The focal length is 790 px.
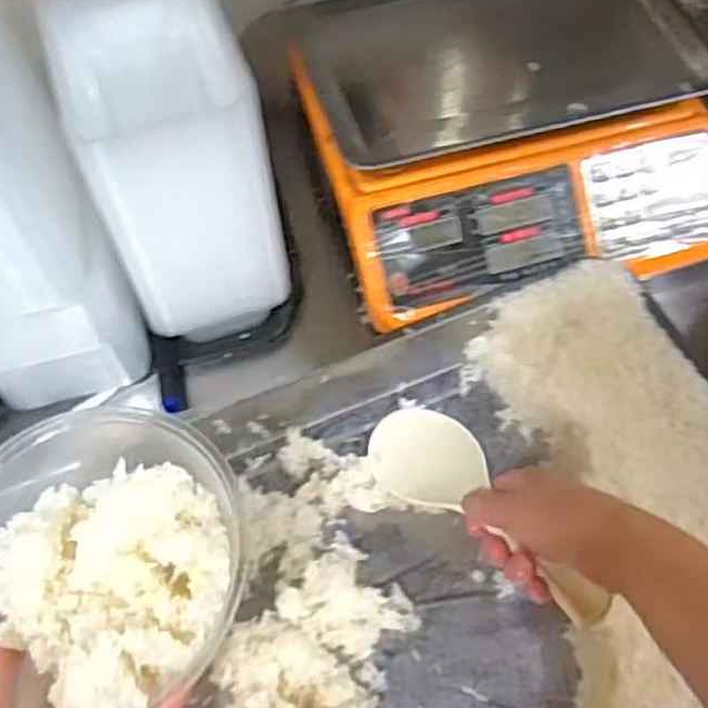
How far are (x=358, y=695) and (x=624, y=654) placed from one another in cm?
17.0

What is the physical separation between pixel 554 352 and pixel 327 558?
0.23 m

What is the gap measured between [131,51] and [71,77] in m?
0.05

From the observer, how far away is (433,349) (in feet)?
2.14

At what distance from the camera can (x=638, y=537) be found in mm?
414

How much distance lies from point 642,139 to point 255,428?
40.6 centimetres

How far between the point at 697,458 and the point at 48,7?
559 mm

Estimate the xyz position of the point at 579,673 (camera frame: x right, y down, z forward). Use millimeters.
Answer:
(150, 212, 522)

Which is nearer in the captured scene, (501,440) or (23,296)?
(23,296)

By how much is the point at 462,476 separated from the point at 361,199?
246mm

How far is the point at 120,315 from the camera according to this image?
620mm

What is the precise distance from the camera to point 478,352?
0.65 metres

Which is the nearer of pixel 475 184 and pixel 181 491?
pixel 181 491

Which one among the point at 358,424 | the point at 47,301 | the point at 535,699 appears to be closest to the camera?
the point at 535,699

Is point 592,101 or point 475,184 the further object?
point 592,101

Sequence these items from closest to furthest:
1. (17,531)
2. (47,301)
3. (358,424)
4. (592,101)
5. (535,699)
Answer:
(17,531) → (535,699) → (47,301) → (358,424) → (592,101)

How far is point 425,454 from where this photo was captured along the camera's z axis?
589 millimetres

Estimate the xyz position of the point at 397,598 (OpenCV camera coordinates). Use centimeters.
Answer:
(3.1, 17.1, 55.5)

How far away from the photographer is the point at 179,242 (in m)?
0.57

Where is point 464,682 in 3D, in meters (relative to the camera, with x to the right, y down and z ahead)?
(0.075, 0.220, 0.531)

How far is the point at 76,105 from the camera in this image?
560 mm

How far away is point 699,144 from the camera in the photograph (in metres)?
0.67

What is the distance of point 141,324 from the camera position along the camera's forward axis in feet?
2.10
